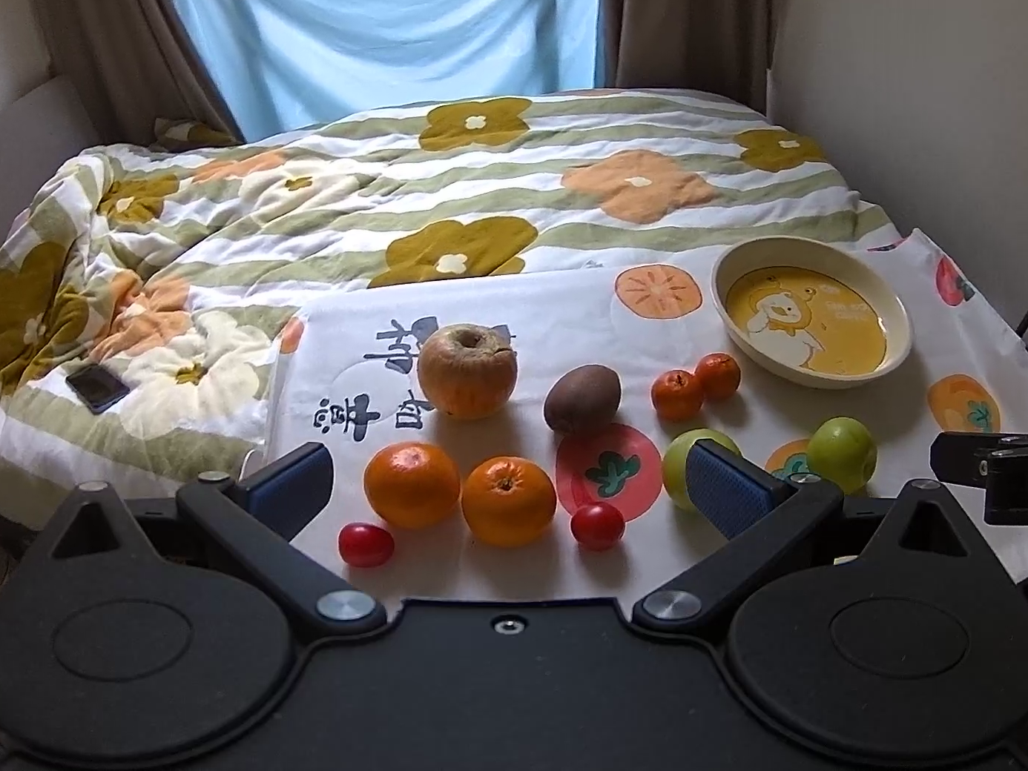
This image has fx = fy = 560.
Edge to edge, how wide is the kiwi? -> 5.7 cm
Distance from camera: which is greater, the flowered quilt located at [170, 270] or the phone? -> the flowered quilt
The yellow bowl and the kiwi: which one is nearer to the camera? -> the kiwi
